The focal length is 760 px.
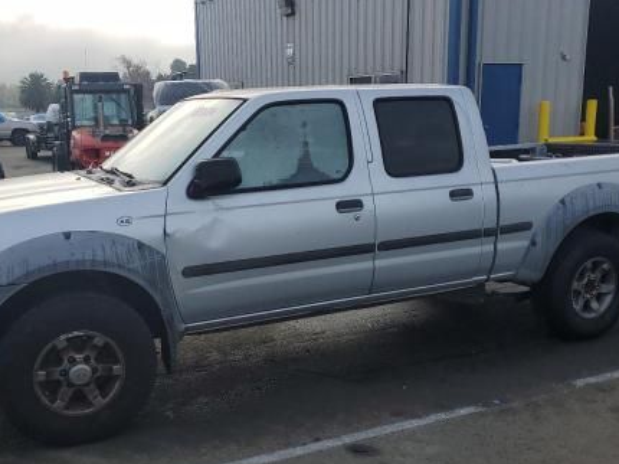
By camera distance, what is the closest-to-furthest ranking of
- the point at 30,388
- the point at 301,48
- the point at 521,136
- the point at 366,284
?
the point at 30,388 < the point at 366,284 < the point at 521,136 < the point at 301,48

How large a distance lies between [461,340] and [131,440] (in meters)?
2.78

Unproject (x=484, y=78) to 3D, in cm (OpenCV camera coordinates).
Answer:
(312, -273, 1381)

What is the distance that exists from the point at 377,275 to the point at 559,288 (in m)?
1.56

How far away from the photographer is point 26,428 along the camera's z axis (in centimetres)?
389

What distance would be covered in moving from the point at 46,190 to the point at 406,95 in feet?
7.66

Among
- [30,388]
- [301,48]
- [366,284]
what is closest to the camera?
[30,388]

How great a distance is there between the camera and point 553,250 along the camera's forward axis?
5.48 metres

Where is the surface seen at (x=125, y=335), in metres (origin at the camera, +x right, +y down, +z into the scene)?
(-0.98, 0.55, 3.98)

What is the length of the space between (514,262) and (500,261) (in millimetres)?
137

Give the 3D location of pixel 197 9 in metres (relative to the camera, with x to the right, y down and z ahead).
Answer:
(-3.91, -7.75, 26.87)

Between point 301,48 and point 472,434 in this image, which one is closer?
point 472,434

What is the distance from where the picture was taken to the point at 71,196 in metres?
4.16

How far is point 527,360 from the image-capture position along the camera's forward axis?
5.38m

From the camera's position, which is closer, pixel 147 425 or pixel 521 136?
pixel 147 425

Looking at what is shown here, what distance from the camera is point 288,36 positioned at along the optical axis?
61.9ft

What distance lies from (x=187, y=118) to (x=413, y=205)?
5.06ft

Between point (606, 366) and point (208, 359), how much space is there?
2.79 meters

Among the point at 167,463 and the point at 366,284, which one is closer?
the point at 167,463

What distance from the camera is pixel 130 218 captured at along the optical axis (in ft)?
13.2

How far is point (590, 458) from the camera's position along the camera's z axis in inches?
153

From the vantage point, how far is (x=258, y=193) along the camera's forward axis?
4360 mm

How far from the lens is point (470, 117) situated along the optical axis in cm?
519
